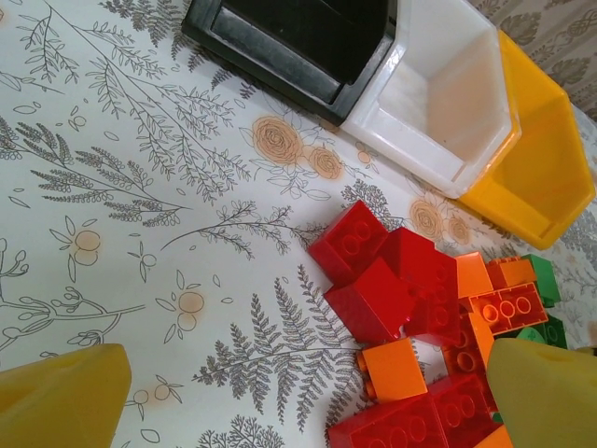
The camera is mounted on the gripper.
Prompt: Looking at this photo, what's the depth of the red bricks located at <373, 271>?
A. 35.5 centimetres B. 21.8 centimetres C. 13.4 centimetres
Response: B

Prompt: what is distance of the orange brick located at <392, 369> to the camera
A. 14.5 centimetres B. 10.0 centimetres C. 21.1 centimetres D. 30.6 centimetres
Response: C

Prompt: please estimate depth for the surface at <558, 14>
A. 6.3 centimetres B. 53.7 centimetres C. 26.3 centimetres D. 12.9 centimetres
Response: B

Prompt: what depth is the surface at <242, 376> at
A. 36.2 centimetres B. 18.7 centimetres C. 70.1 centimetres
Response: B

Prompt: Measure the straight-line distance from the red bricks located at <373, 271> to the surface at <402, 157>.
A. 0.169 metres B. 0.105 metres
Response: B

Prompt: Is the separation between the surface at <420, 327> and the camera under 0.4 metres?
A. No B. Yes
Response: B

